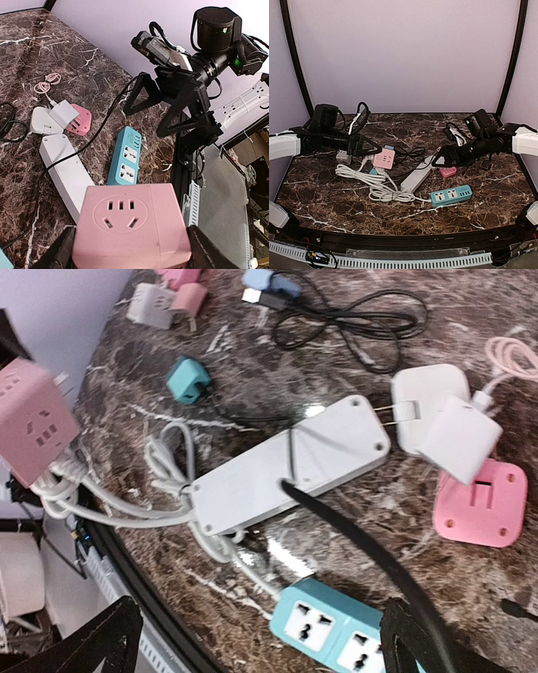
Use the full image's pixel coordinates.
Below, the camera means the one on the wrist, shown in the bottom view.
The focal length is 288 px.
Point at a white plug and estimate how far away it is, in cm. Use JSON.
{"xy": [429, 394], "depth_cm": 17.5}
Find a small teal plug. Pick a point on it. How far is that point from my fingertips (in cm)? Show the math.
Where the fingertips would meet: pixel (262, 617), depth ≈ 9.4 cm
Small teal plug: pixel (186, 381), depth ≈ 30.0 cm
Forward = object depth - fingertip depth = 30.0 - 9.4 = 20.6 cm
Right of the fingertips ≈ -8.2 cm
Down from the fingertips ≈ -15.1 cm
Total distance = sqrt(forward^2 + right^2 + down^2) = sqrt(20.6^2 + (-8.2)^2 + (-15.1)^2) = 26.8 cm
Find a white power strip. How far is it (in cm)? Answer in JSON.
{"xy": [285, 467], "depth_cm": 20.7}
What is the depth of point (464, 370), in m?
0.17
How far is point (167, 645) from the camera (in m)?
0.32
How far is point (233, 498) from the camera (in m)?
0.22
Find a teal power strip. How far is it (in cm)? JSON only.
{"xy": [337, 628], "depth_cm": 18.2}
